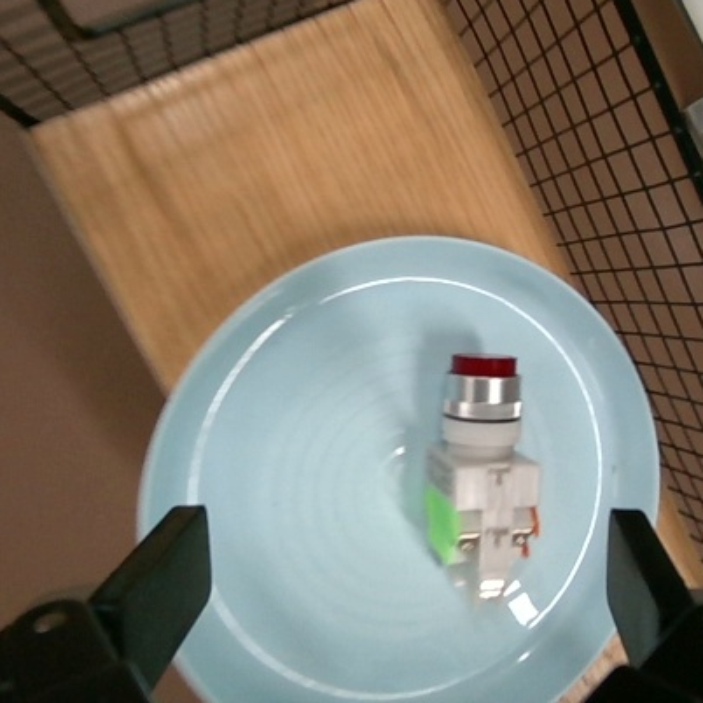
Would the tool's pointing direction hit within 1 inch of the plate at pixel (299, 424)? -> no
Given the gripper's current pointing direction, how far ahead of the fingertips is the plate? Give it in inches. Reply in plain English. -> That'd be 3 inches.
